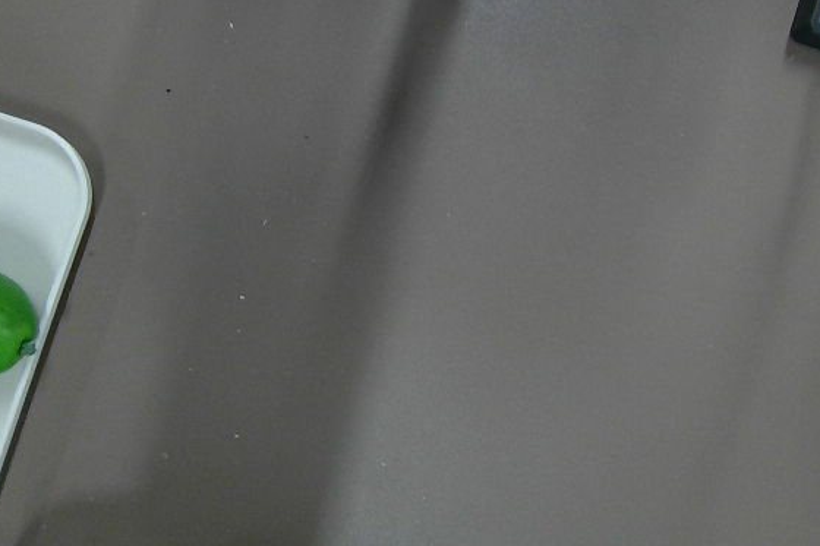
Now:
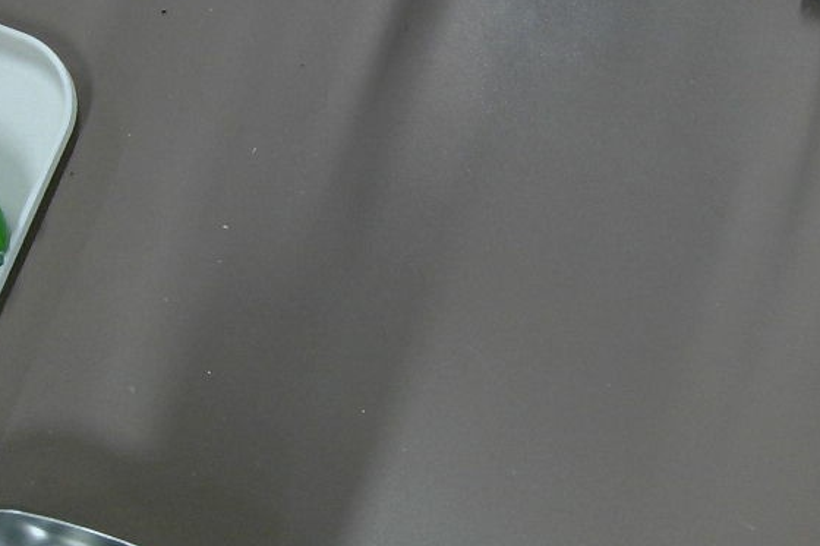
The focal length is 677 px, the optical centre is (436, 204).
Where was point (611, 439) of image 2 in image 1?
[615, 478]
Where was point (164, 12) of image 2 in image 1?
[169, 91]
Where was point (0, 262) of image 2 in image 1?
[33, 350]
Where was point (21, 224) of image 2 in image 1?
[48, 309]
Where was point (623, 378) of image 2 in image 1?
[624, 421]
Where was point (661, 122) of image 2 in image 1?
[653, 175]
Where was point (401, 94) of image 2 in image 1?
[403, 160]
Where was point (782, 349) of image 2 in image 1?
[772, 385]
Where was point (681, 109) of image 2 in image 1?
[672, 161]
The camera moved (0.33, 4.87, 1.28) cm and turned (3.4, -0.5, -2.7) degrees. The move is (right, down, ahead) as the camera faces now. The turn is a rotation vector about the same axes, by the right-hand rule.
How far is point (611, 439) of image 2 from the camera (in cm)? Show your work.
Same point in image 1: (615, 478)
Lens distortion: small
Without the rotation = (615, 478) rotated by (-3.4, 0.5, 2.7) degrees = (612, 535)
Shift in y = 535 - 439 = 96 px
Pixels from centre = 535 - 204 = 331 px
Depth = (focal length · move down - pixels from centre · move ahead) / shift = (677 · 4.87 - 331 · 1.28) / 96 = (3296.99 - 423.68) / 96 = 2873.31 / 96 = 29.9 cm
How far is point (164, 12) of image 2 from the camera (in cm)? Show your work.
Same point in image 1: (169, 91)
Lens distortion: small
Without the rotation = (169, 91) rotated by (-3.4, 0.5, 2.7) degrees = (183, 120)
Shift in y = 120 - 12 = 108 px
Pixels from centre = 120 - 204 = -84 px
Depth = (focal length · move down - pixels from centre · move ahead) / shift = (677 · 4.87 - (-84) · 1.28) / 108 = (3296.99 - (-107.52)) / 108 = 3404.51 / 108 = 31.5 cm
